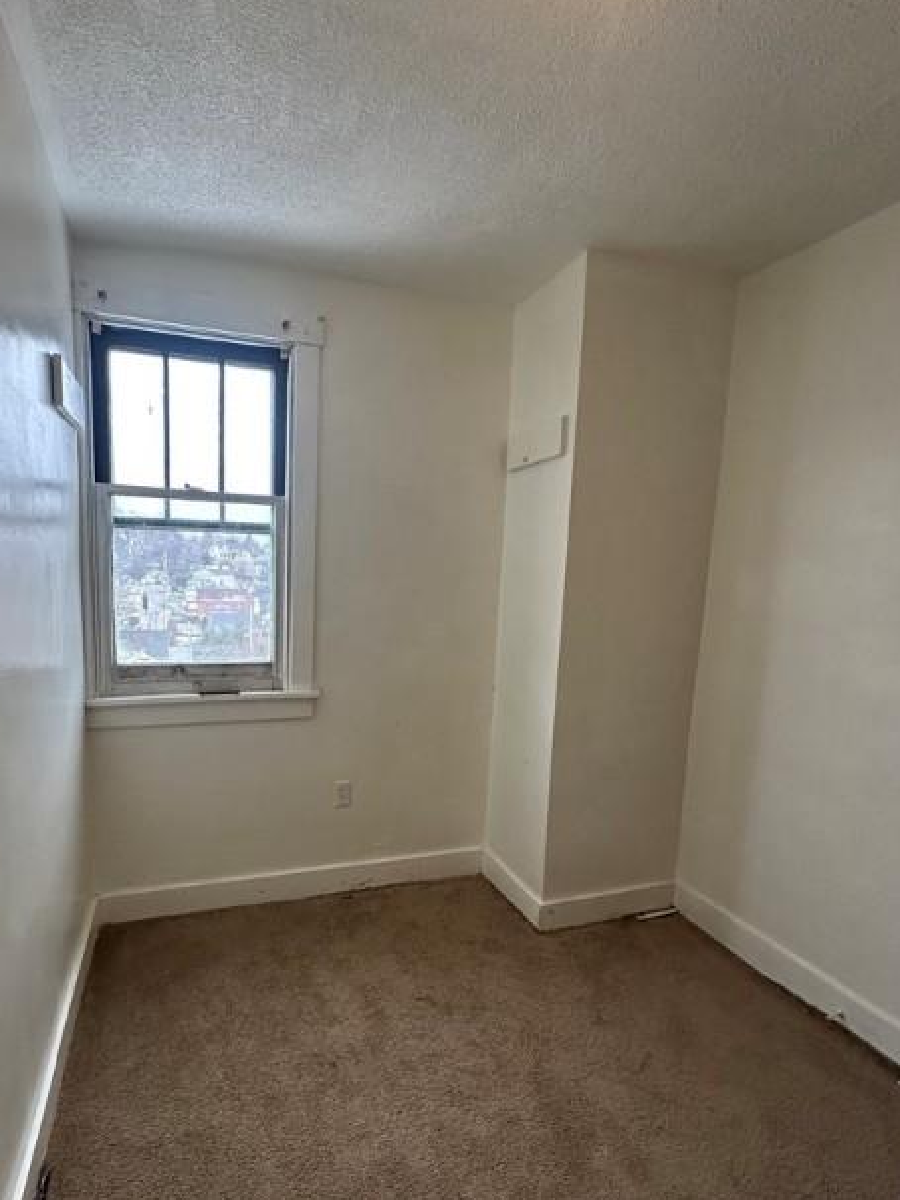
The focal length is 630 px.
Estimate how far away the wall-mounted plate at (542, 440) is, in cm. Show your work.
Edges: (506, 452), (569, 433)
True size: about 25.2 cm
Size in pixels = sqrt((569 - 506)^2 + (452 - 433)^2) = 66 px
Distance from the camera = focal length * true size / size in pixels = 630 * 25.2 / 66 = 240.5 cm
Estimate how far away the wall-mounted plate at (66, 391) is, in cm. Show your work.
Edges: (62, 355), (70, 426)
True size: about 19.4 cm
Size in pixels = sqrt((70 - 62)^2 + (426 - 355)^2) = 71 px
Distance from the camera = focal length * true size / size in pixels = 630 * 19.4 / 71 = 172.1 cm
